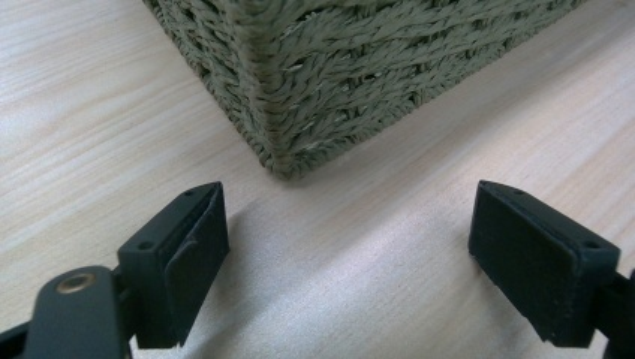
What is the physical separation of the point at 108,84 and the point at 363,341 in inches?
5.60

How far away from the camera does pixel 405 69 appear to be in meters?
0.106

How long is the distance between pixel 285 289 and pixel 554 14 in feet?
0.568

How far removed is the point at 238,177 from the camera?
11.8cm

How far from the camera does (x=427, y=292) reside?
3.89 inches

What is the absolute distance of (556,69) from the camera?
0.476 feet

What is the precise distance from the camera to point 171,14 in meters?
0.123

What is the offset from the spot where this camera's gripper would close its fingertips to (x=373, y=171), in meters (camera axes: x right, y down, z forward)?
(0.011, -0.011, 0.005)

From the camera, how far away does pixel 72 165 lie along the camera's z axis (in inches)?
4.67

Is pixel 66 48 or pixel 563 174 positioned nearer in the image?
pixel 563 174

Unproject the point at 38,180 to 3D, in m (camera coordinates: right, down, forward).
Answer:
(-0.100, 0.000, 0.116)

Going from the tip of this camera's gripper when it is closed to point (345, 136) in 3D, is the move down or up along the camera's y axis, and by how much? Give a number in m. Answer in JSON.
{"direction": "up", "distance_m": 0.023}

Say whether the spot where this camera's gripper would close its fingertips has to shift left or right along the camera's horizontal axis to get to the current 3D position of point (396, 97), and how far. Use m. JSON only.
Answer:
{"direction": "right", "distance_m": 0.018}

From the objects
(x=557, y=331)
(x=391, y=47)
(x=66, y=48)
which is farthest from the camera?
(x=66, y=48)

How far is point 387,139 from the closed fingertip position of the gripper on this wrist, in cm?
3.1

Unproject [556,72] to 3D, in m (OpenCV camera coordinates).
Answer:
(0.107, -0.048, 0.144)

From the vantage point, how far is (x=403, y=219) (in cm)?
11.0

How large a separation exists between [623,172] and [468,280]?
0.077 metres

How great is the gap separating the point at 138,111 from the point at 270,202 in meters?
0.069

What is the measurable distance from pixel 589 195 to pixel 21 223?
19.6cm

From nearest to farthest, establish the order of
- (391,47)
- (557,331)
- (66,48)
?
1. (557,331)
2. (391,47)
3. (66,48)

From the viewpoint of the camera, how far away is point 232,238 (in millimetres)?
106

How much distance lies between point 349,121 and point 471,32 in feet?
0.182

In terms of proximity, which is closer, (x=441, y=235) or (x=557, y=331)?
(x=557, y=331)

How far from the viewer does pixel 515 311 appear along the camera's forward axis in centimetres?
9.6

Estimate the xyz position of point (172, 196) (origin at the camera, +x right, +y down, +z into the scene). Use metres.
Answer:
(-0.050, 0.006, 0.113)

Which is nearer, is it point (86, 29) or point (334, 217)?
point (334, 217)
